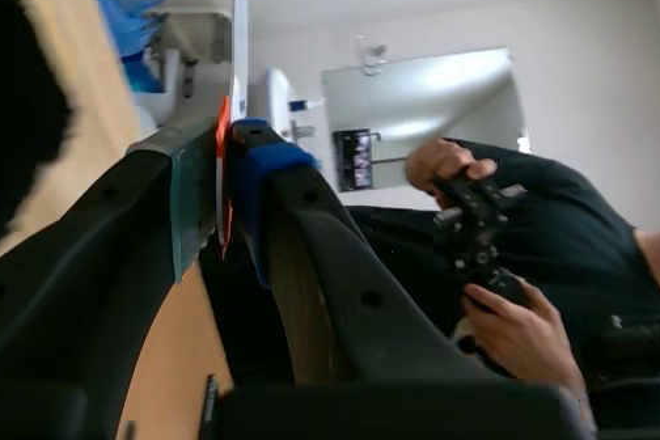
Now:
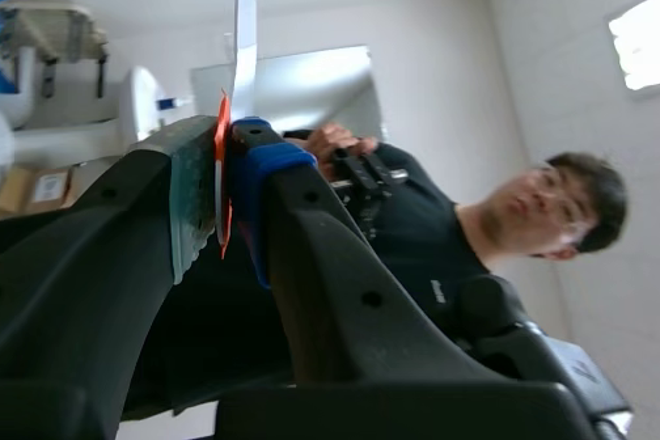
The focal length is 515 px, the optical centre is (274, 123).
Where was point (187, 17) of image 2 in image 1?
[322, 20]
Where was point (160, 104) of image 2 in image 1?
[291, 105]
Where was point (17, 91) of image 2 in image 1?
[163, 90]
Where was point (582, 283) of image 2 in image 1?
out of view
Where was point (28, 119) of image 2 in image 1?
[169, 118]
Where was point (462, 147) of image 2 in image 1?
[619, 159]
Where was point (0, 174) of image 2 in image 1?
hidden
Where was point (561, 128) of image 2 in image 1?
out of view
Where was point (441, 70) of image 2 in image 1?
[596, 74]
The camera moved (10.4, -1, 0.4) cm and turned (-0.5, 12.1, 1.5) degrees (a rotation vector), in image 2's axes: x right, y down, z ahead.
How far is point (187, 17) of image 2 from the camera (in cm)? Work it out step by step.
Match in image 1: (322, 20)
Lens distortion: small
With the camera's turn undone = (322, 20) rotated by (0.5, -12.1, -1.5) degrees = (210, 15)
Shift in x = 210 − 187 = 23 px
Pixels from centre = 210 − 274 = -64 px
Depth = (focal length × move right − pixels from centre × move ahead) ÷ shift = (515 × 10.4 − (-64) × 0.4) ÷ 23 = (5356 − (-25.6)) ÷ 23 = 5381.6 ÷ 23 = 234.0 cm
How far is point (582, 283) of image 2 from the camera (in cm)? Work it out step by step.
Match in image 1: out of view, so can't triangulate
Estimated depth ≈ 209.8 cm
